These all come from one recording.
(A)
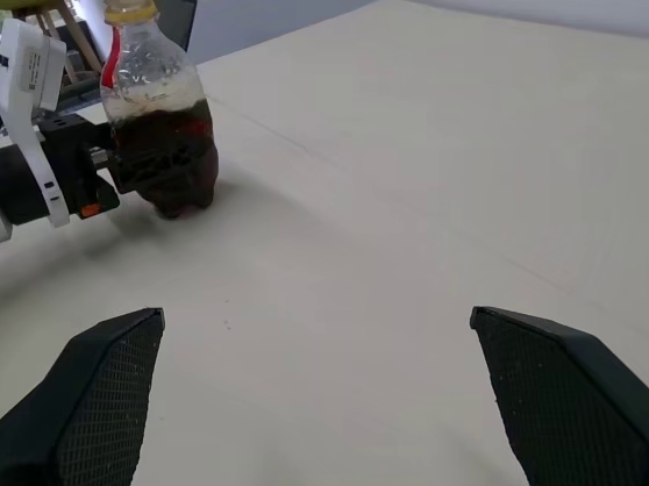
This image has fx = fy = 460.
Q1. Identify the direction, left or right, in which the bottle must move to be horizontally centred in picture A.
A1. right

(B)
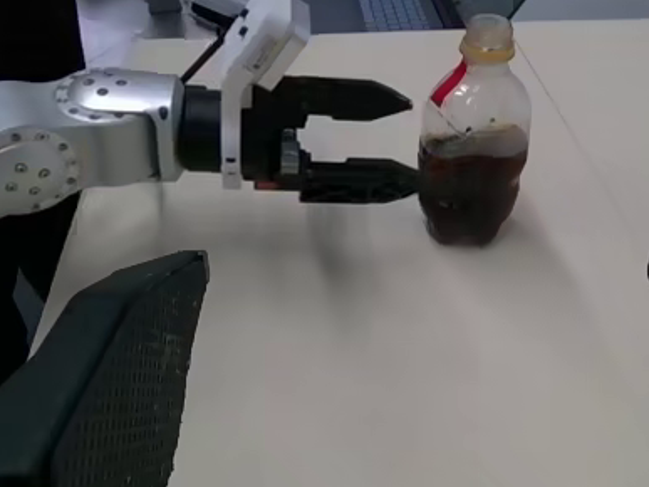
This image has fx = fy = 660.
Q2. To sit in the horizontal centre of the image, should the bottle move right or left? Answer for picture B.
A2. left

